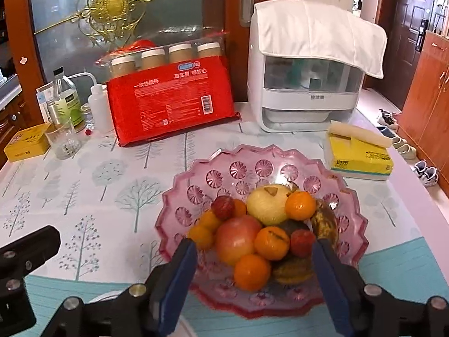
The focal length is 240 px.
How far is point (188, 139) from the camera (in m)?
0.529
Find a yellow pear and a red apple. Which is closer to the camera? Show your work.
Yellow pear: pixel (268, 204), depth: about 32.8 cm
Red apple: pixel (237, 238), depth: about 28.2 cm
Comparison: 28.2 < 32.8
Answer: red apple
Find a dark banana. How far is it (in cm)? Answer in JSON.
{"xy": [322, 220], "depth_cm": 30.6}
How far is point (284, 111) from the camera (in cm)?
52.3
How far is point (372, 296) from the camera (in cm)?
7.0
